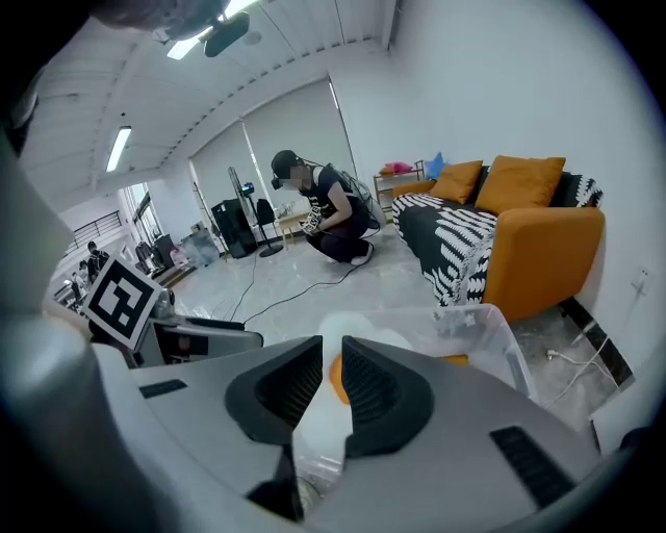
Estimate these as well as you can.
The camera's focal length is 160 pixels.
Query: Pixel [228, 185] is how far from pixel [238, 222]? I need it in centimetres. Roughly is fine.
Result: 101 centimetres
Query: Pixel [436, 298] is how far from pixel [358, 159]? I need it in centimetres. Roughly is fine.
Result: 224 centimetres
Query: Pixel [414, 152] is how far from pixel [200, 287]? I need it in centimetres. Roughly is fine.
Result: 373 centimetres
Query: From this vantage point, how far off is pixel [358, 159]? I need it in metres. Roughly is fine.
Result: 2.15 metres
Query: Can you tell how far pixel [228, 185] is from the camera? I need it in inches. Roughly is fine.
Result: 107 inches
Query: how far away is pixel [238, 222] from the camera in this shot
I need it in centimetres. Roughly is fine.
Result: 252 centimetres
